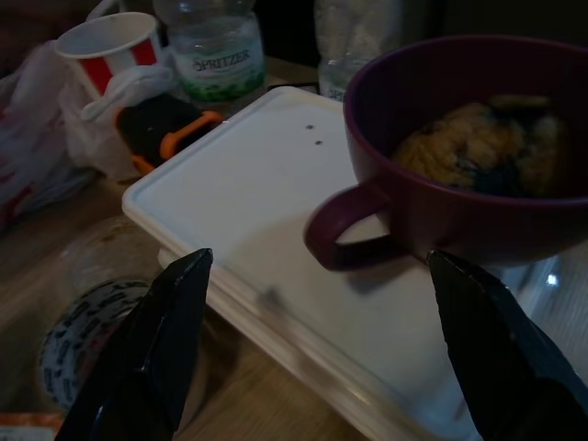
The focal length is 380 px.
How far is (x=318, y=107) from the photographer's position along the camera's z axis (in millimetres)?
296

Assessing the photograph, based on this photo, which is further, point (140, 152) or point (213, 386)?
point (140, 152)

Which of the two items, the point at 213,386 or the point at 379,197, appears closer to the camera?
the point at 379,197

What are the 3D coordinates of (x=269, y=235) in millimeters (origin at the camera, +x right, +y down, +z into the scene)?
(-15, 9, 206)

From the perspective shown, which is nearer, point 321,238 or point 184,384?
point 184,384

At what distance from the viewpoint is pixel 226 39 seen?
325 mm

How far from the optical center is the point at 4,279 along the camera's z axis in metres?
0.29

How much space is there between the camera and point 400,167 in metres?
0.12

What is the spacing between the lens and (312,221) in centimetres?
14.9

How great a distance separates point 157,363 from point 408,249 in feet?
0.42

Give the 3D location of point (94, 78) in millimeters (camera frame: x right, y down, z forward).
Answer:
(-163, -113, 297)

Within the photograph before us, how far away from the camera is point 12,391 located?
0.728ft

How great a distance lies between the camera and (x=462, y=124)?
0.561 ft

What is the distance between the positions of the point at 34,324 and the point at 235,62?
265 mm

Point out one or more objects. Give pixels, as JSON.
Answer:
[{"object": "small taped tub", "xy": [84, 317]}]

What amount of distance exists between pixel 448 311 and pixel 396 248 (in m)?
0.08

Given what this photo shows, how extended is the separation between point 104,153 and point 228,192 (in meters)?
0.15

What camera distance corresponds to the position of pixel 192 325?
0.298 feet
